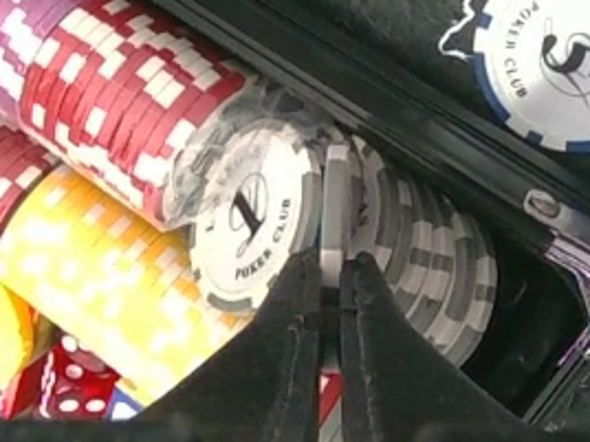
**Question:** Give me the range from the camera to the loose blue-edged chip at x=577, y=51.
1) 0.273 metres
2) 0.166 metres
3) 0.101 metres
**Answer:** 2)

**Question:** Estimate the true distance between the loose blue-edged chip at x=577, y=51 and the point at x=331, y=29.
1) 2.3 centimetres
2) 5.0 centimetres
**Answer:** 2)

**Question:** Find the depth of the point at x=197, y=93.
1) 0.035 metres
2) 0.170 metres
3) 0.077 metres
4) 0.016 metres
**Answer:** 2)

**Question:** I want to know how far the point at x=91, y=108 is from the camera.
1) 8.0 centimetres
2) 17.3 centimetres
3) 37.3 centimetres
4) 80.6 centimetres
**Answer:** 2)

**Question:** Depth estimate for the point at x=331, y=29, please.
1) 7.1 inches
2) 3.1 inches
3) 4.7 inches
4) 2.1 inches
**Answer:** 1)

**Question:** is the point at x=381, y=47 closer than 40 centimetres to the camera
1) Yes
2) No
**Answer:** 1)

